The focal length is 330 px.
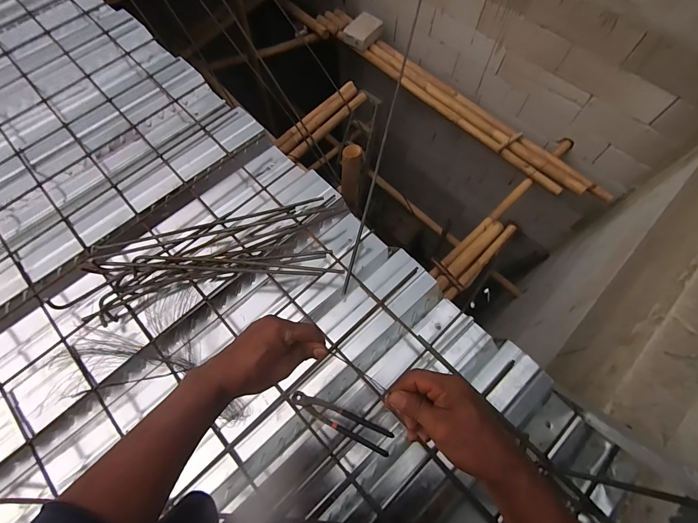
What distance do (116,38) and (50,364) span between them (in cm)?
119.2

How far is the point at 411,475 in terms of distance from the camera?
2.268 feet

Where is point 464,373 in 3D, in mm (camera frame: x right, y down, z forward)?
(281, 272, 812)

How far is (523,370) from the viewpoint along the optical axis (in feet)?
2.483

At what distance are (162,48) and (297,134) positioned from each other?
1.212 m

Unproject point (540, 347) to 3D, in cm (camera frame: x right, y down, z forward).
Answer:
(85.2, 38.3, 148.8)

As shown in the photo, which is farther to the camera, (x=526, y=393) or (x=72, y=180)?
(x=72, y=180)

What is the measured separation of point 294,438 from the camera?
77.5 centimetres

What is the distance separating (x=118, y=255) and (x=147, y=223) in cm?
11.9

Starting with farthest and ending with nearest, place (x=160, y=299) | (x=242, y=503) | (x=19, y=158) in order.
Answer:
(x=19, y=158) → (x=160, y=299) → (x=242, y=503)

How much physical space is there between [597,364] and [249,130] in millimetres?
1278

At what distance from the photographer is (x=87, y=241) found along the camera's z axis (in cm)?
94.2

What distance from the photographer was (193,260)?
89.0 centimetres

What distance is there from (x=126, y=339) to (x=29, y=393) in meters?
0.251

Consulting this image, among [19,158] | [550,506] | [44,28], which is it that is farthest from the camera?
[44,28]

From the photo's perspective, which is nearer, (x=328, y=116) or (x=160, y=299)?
(x=160, y=299)

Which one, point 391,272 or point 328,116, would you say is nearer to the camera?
point 391,272

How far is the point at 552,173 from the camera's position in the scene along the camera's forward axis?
92.93 inches

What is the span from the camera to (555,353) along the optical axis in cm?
132.3

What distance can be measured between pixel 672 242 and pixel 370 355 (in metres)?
1.209

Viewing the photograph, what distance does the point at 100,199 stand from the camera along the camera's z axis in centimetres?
101.2

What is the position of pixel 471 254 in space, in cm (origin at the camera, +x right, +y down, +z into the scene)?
(79.0, -4.8, 215.3)

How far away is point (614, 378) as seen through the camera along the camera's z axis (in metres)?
0.861
